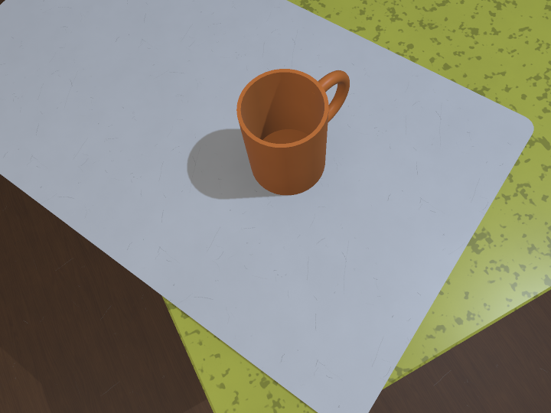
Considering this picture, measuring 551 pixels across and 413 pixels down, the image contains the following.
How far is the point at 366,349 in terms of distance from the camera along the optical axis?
35.3 cm

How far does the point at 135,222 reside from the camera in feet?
1.324

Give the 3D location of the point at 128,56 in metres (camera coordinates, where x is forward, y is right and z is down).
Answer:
(0.469, -0.147, -0.149)

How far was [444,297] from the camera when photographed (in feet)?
1.198

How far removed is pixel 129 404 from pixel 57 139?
812 mm

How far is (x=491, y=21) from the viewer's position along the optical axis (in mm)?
457

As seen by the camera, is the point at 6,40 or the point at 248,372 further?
the point at 6,40

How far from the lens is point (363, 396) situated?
341 mm

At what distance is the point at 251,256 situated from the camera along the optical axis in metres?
0.385

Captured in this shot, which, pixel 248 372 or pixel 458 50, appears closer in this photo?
pixel 248 372

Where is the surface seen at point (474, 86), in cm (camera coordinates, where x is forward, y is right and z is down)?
(43.2, 18.3, -11.1)

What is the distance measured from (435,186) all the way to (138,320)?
913mm

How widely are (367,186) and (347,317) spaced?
11.1 centimetres

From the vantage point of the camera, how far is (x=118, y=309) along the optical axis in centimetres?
113.9

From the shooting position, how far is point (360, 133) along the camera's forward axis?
41.9cm

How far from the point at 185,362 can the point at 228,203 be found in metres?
0.788

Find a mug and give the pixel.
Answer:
(288,120)
